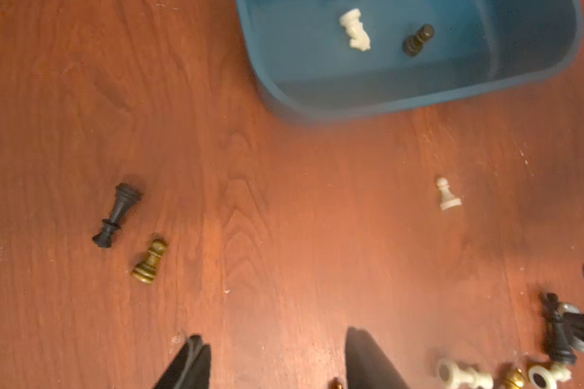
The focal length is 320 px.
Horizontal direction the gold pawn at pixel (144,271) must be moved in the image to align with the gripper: right.
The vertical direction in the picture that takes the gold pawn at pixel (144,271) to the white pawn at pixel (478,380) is down.
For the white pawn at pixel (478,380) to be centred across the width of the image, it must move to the left.
